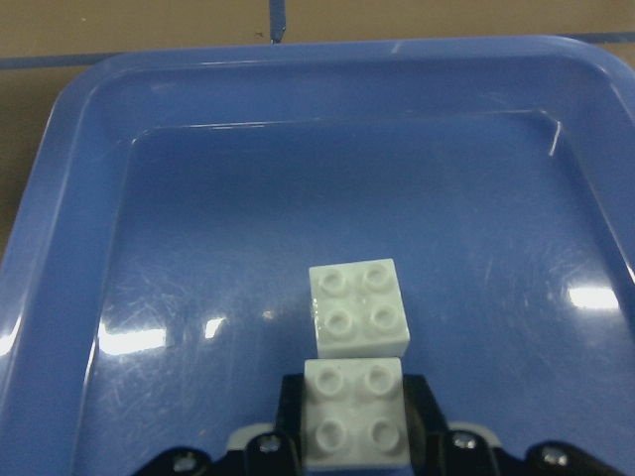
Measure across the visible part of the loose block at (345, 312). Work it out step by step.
Actual size ≈ 3.2 cm
Edge pixels: (313, 317), (403, 306)
Size in the image = √((403 − 313)² + (317 − 306)²) = 91 px
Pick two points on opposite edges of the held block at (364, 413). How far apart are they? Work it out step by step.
Actual size ≈ 3.0 cm
Edge pixels: (302, 416), (404, 412)
Size in the image = √((404 − 302)² + (416 − 412)²) = 102 px
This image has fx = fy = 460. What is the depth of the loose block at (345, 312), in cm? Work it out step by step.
Distance = focal length × actual size ÷ size in the image = 460 × 3.2 ÷ 91 = 16.2 cm
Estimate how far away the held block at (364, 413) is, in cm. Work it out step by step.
Distance = focal length × actual size ÷ size in the image = 460 × 3.0 ÷ 102 = 13.5 cm
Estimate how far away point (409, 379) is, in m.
0.15
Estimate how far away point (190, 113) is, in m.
0.23
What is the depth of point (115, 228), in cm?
20.3
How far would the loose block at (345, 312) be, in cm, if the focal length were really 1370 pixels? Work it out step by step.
Distance = focal length × actual size ÷ size in the image = 1370 × 3.2 ÷ 91 = 48.2 cm
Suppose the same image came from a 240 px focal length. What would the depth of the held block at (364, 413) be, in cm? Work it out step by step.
Distance = focal length × actual size ÷ size in the image = 240 × 3.0 ÷ 102 = 7.1 cm
